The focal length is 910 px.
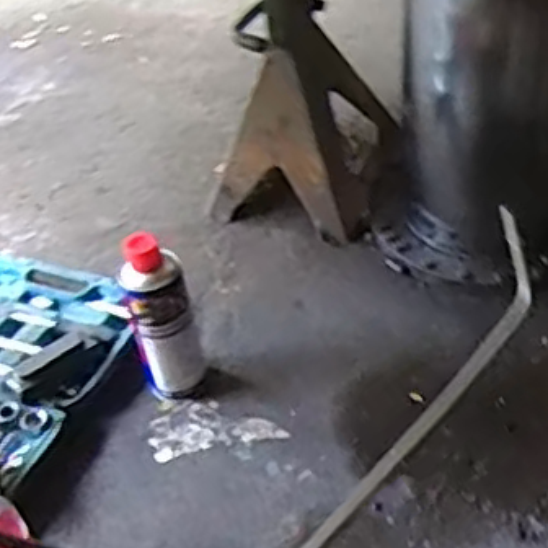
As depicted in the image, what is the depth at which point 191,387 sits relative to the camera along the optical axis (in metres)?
1.080

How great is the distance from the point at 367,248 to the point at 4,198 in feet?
1.917

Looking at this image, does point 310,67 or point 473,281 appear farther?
point 310,67

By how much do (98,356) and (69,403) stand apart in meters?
0.067

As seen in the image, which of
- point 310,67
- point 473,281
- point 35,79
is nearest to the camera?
point 473,281

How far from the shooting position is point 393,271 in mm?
1179

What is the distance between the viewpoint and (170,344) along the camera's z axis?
112.5cm

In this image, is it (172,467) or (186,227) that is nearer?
(172,467)

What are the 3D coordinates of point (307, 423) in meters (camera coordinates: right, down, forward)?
(0.039, 0.169, 1.036)

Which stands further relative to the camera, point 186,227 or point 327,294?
point 186,227

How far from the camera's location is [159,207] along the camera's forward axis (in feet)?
4.416

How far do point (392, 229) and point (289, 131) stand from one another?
0.615 feet

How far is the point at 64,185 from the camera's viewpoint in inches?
57.27

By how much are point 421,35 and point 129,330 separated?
1.657 ft

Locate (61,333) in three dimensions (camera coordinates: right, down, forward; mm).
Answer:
(-250, 71, 1134)

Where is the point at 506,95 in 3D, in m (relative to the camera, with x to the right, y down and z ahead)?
(0.264, -0.204, 1.017)

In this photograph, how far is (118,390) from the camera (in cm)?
108.3

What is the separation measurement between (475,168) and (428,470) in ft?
1.294

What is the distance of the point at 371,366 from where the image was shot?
1.078m

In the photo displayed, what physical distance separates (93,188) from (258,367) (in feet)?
1.587

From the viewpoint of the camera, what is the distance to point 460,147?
1.165 metres

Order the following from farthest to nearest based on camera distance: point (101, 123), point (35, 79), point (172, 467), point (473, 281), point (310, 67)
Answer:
point (35, 79)
point (101, 123)
point (310, 67)
point (473, 281)
point (172, 467)

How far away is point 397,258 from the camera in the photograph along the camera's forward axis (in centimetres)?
119.0
